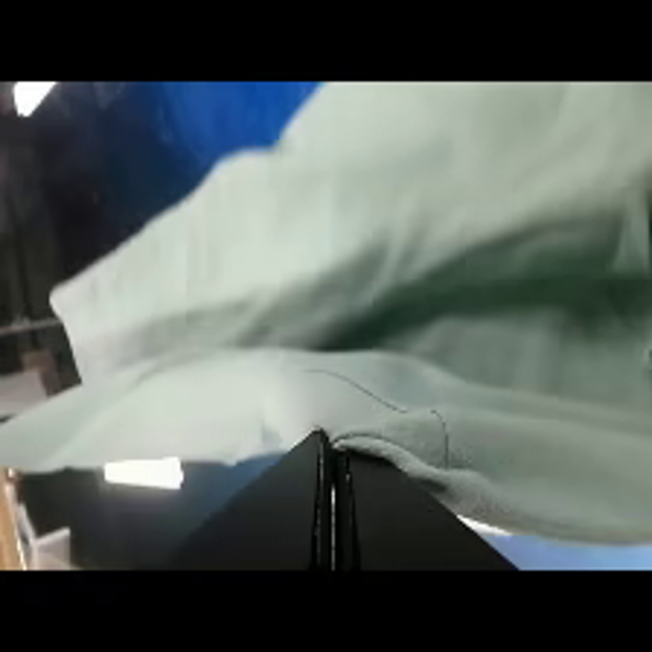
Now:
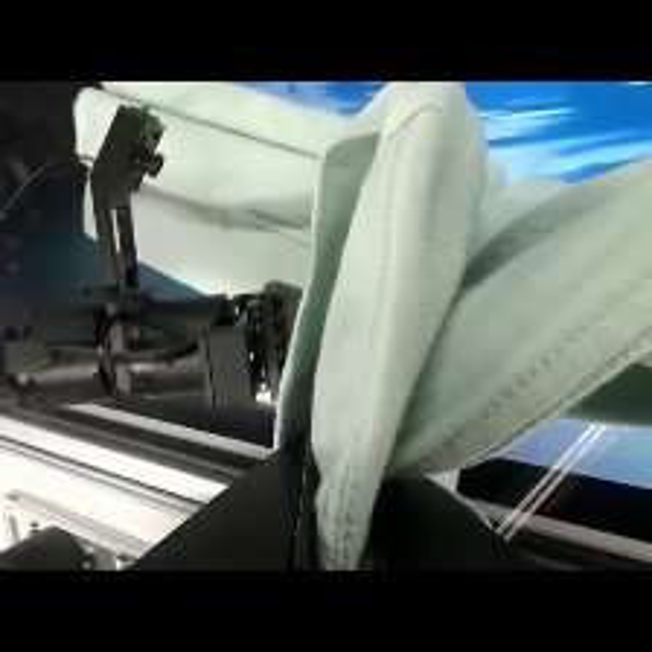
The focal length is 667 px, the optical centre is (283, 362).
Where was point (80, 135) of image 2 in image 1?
[102, 333]
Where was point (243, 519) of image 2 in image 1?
on the gripper
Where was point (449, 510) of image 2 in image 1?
on the gripper
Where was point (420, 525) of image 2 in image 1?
on the gripper
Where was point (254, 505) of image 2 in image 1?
on the gripper
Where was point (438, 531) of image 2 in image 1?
on the gripper
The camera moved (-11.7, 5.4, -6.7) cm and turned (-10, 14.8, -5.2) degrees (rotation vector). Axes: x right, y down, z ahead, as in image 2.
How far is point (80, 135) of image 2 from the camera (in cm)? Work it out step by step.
Match in image 1: (102, 333)
Lens distortion: small
Without the rotation = (102, 333) rotated by (10, -14.8, 5.2) degrees = (-100, 176)
Shift in x = -100 - 80 = -180 px
Pixels from centre = -100 - 283 = -383 px
Depth = (focal length × move right - pixels from centre × move ahead) / shift = (667 × (-11.7) - (-383) × (-6.7)) / (-180) = (-7803.9 - 2566.1) / (-180) = -10370 / (-180) = 57.6 cm
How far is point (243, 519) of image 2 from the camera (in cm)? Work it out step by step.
Match in image 1: it moves with the camera, so can't triangulate
Depth ≈ 12.0 cm
